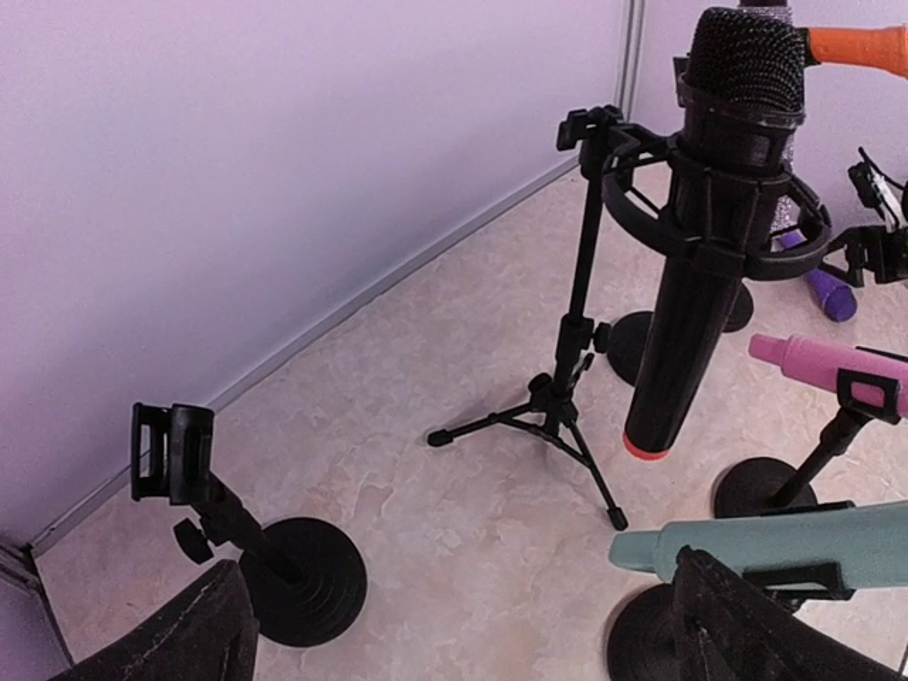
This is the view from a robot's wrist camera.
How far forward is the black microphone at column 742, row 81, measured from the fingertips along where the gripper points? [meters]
0.090 m
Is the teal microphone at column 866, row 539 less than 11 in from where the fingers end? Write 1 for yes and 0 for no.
1
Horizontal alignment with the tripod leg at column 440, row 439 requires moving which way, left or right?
left
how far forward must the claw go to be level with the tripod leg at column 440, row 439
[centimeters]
30.4 cm
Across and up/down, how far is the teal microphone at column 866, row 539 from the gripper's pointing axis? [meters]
right by 0.150 m / down by 0.036 m
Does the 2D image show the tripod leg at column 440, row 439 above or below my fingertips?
above
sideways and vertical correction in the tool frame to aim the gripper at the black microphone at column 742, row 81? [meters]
right by 0.092 m / up by 0.106 m
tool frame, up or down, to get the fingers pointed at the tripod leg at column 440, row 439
down
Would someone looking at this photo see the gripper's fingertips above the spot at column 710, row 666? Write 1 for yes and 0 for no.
1
